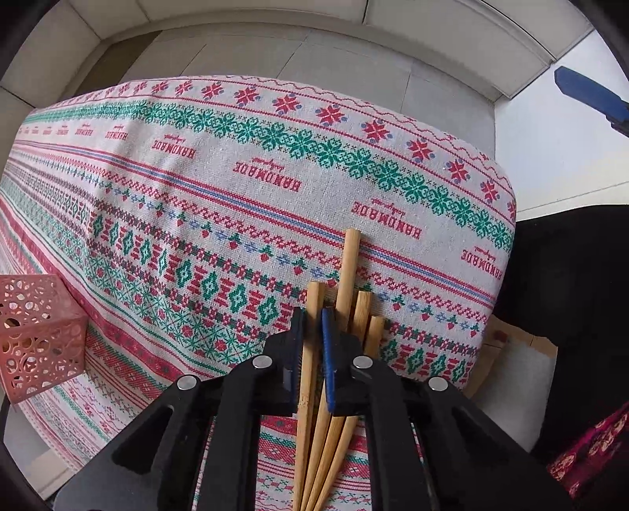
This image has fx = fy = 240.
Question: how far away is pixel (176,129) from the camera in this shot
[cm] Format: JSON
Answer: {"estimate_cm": 11.2}

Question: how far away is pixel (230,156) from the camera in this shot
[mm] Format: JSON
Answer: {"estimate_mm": 111}

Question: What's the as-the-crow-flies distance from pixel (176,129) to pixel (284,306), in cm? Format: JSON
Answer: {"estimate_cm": 12.0}

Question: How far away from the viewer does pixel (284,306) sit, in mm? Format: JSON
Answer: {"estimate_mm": 109}

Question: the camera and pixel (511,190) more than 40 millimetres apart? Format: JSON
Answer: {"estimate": true}

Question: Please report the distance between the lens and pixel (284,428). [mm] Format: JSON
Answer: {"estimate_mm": 111}

